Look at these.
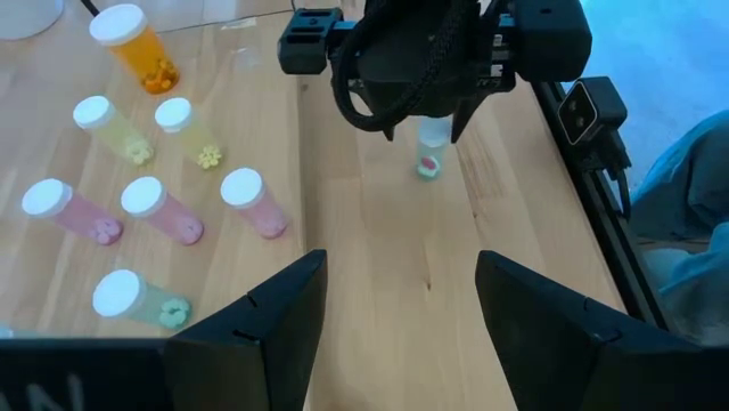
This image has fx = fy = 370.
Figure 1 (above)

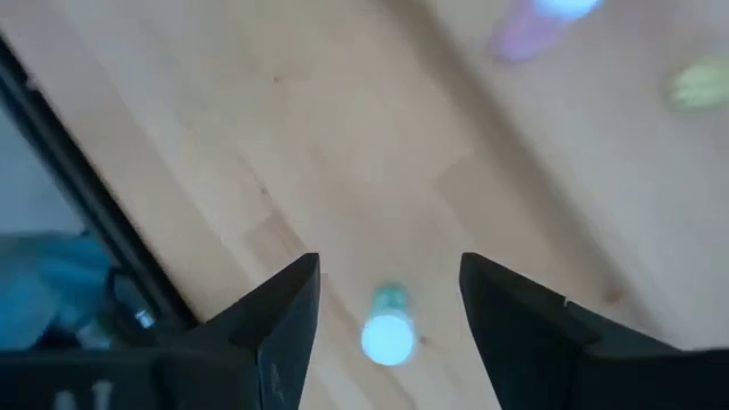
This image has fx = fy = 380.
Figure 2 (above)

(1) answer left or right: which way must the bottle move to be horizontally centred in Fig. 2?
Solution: left
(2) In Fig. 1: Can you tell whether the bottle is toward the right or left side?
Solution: left
